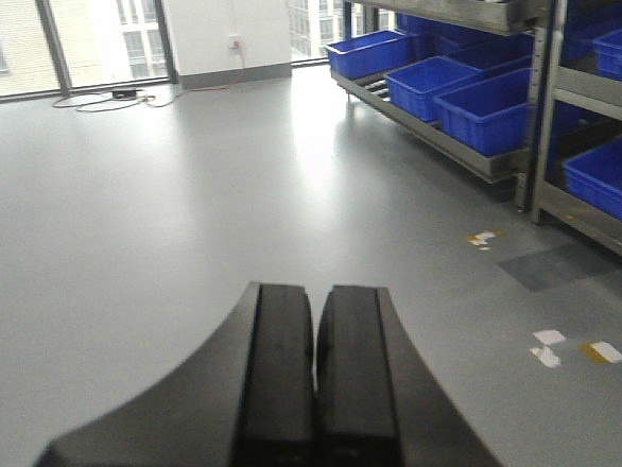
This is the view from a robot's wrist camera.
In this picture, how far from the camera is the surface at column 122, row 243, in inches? Relative to the camera, the surface at column 122, row 243 sits at a depth of 78.9 inches.
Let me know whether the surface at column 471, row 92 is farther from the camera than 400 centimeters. No
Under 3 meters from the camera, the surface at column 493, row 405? Yes
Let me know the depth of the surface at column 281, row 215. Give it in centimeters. Relative to the camera, the surface at column 281, row 215 sits at a depth of 210.9 centimeters.
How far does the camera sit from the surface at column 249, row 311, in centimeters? From the lens, the surface at column 249, row 311 is about 11.3 centimeters away.
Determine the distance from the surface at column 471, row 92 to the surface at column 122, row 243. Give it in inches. In the real scene, the surface at column 471, row 92 and the surface at column 122, row 243 are separated by 59.0 inches, point to point.
